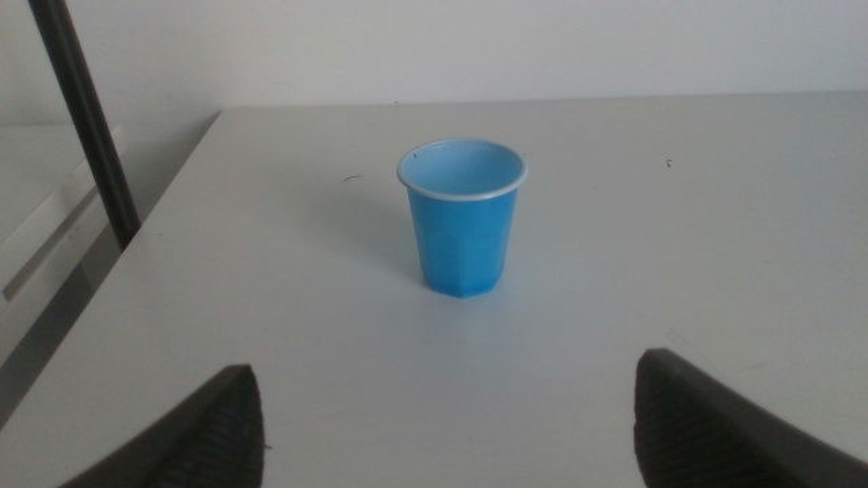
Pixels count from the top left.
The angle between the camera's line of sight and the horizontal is 34°.
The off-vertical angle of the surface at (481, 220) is 9°.
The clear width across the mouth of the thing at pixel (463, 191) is 6.5 cm.
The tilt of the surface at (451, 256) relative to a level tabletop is 78°.
